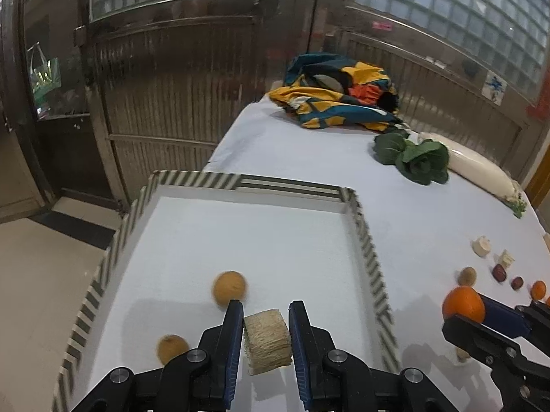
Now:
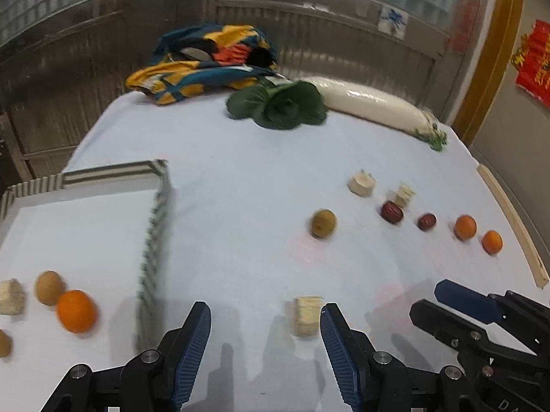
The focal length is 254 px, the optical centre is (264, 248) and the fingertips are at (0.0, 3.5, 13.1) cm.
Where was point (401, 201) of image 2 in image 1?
[504, 264]
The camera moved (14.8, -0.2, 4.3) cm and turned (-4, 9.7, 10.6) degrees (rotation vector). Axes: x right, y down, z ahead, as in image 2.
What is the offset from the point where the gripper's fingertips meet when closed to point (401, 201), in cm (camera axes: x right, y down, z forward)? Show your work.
In image 1: (504, 264)
Lens distortion: too large to triangulate
Estimated depth ≈ 26.5 cm
Right of the camera ≈ 16.2 cm
Down from the camera ≈ -5.7 cm
From the fingertips = (right, down, depth) - fingertips = (16.2, -5.7, 26.5) - (0.0, 3.5, 13.1) = (16.2, -9.2, 13.4) cm
Would closing now pinch that exact spot? no
